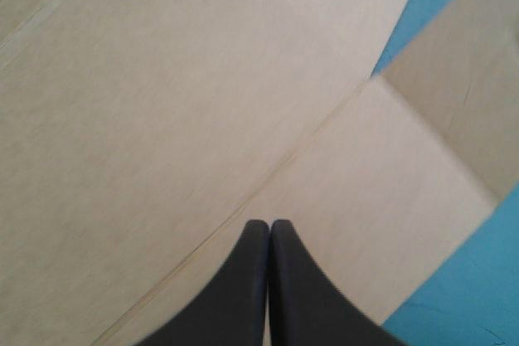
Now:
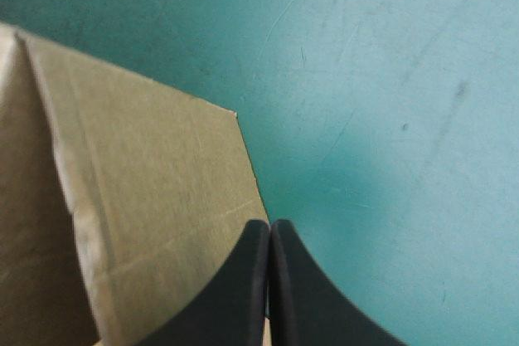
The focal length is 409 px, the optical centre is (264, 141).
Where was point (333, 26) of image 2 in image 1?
out of view
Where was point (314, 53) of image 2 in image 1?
out of view
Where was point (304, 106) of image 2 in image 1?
out of view
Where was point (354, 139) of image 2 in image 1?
out of view
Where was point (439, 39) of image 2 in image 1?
out of view
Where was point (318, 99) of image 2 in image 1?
out of view
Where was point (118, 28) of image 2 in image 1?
out of view
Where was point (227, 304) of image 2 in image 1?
on the gripper
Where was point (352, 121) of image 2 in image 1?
out of view
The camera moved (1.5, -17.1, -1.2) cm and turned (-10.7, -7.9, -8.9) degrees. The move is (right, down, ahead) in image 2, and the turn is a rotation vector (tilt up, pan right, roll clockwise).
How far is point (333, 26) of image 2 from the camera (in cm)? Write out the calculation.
In image 1: out of view, so can't triangulate
Depth ≈ 25.4 cm
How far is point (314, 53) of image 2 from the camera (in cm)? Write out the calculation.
In image 1: out of view, so can't triangulate
Depth ≈ 25.7 cm
